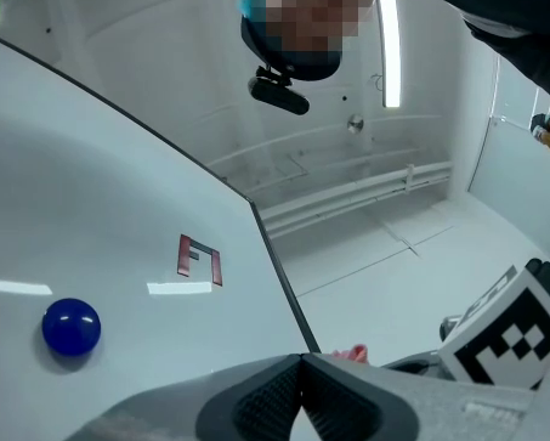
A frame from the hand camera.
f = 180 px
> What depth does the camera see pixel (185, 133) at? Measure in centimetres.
211.8 centimetres
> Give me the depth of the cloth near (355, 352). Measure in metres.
0.133 metres
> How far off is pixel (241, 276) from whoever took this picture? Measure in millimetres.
202 millimetres
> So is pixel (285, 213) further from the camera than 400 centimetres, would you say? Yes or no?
no
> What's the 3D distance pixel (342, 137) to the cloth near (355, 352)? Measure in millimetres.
2919 millimetres
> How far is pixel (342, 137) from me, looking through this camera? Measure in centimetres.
256.1 centimetres
